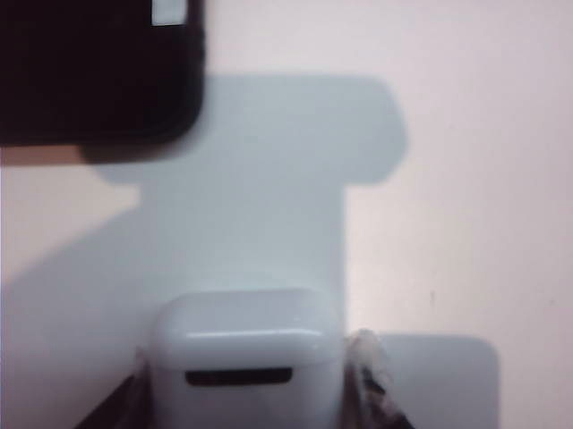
the spot at pixel (450, 40) distance from lens	10.3 centimetres
lens-to-spot at pixel (407, 35) distance	10.4 centimetres
the spot at pixel (124, 233) distance from the spot at pixel (328, 71)	6.8 centimetres
lens-to-spot at pixel (328, 71) distance	10.5 centimetres
the spot at pixel (414, 403)–the spot at pixel (407, 35) distance	9.4 centimetres
